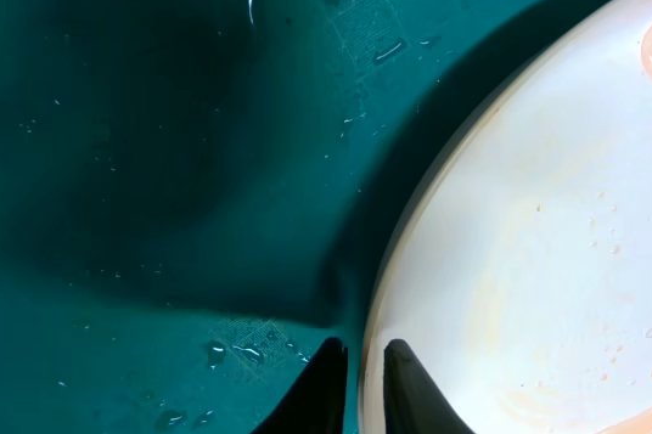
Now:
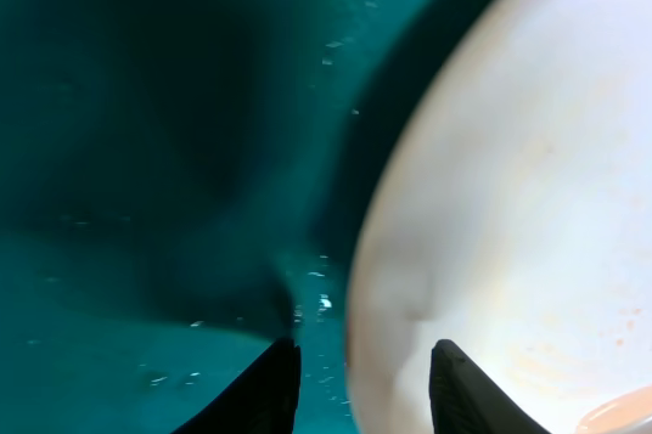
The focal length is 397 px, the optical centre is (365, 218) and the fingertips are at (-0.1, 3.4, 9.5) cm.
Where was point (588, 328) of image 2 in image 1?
[577, 365]
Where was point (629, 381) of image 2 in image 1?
[616, 413]
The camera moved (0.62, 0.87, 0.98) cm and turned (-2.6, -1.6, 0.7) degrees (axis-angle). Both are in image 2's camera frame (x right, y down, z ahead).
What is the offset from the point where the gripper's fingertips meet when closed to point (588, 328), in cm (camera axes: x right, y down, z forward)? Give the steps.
In image 1: (577, 365)
Lens distortion: small, but the point shifts too little to triangulate reliably
Estimated depth ≈ 12.7 cm
Right of the camera = (x − centre x) × depth ÷ focal length = (588 − 365) × 12.7 ÷ 397 = 7.1 cm
Down from the camera = (y − centre y) × depth ÷ focal length = (328 − 218) × 12.7 ÷ 397 = 3.5 cm
Offset = (right, down, depth) − fingertips = (7.1, 3.5, 12.7) − (-0.1, 3.4, 9.5) = (7.2, 0.1, 3.2) cm
Is that point where the fingertips would close? no
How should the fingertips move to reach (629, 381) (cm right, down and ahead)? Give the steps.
In image 1: (616, 413)
Lens distortion: small, but the point shifts too little to triangulate reliably
Estimated depth ≈ 14.4 cm
Right of the camera ≈ 9.7 cm
Down from the camera ≈ 6.0 cm
Offset = (right, down, depth) − fingertips = (9.7, 6.0, 14.4) − (-0.1, 3.4, 9.5) = (9.8, 2.6, 4.9) cm
Is that point where the fingertips would close? no
